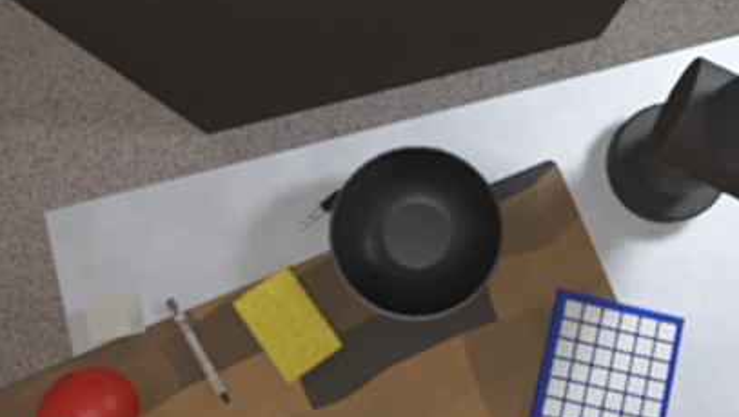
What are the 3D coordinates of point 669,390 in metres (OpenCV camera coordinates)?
(0.292, 0.179, 0.729)

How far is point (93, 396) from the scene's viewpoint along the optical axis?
71.2 cm

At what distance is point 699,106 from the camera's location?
549mm

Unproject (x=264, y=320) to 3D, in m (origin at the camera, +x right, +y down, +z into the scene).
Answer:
(-0.094, 0.103, 0.750)

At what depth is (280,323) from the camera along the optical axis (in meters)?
0.748

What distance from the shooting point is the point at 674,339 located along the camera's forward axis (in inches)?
28.87

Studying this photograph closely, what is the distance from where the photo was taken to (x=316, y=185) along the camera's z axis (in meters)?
0.787

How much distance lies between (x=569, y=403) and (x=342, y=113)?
39.44 inches

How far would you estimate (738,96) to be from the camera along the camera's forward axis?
1.599ft

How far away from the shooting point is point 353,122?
5.318ft

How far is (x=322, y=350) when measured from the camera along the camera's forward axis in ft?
2.438
